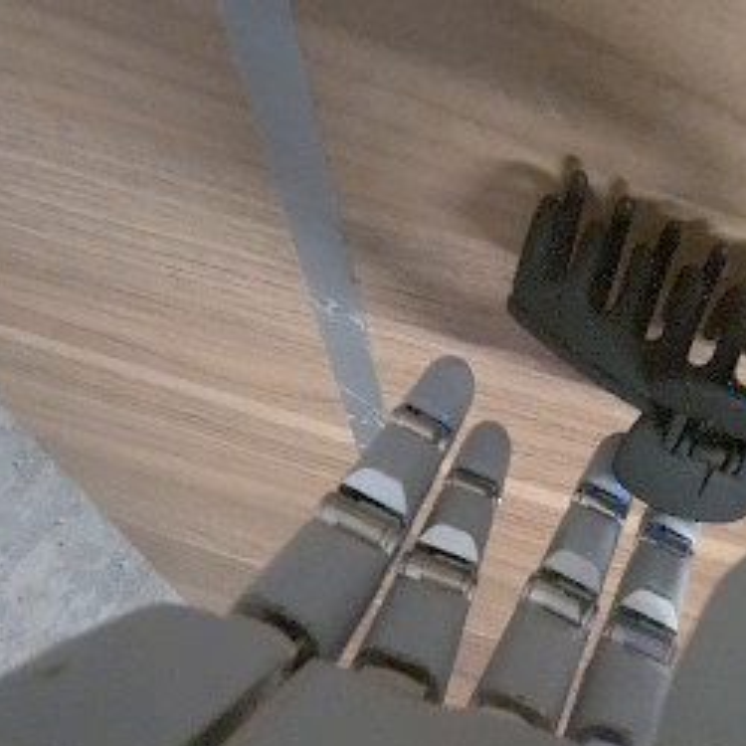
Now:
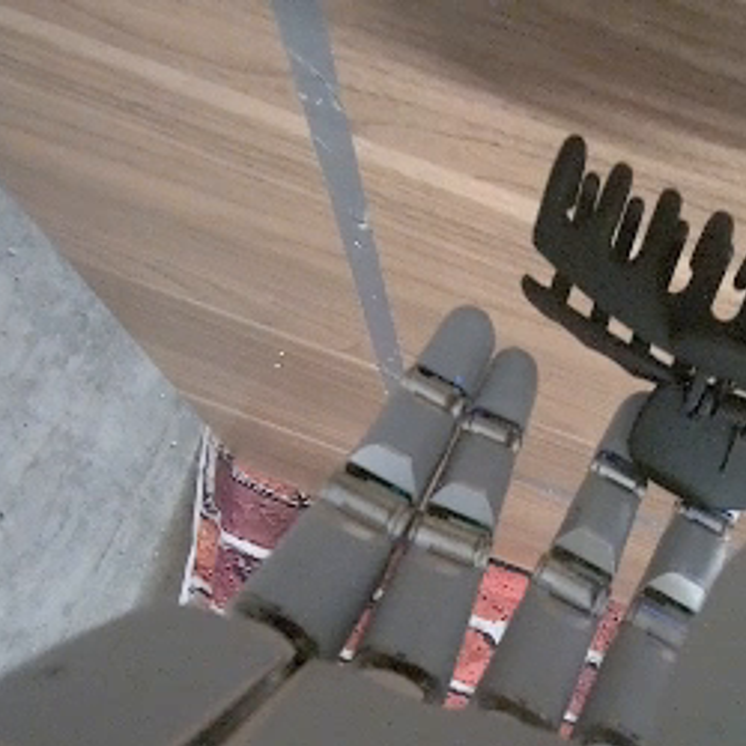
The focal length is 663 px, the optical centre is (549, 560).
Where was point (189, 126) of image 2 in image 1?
[240, 433]
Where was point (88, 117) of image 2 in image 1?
[146, 423]
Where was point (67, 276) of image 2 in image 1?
[108, 532]
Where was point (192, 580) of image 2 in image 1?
out of view
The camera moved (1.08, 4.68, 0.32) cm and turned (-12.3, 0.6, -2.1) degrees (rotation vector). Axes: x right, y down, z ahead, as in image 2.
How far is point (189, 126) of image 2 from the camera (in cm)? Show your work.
In image 1: (240, 433)
Lens distortion: small, but non-square pixels can throw off triangulation
Estimated depth ≈ 27.9 cm
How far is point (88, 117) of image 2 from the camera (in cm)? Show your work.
In image 1: (146, 423)
Lens distortion: small, but non-square pixels can throw off triangulation
Estimated depth ≈ 29.5 cm
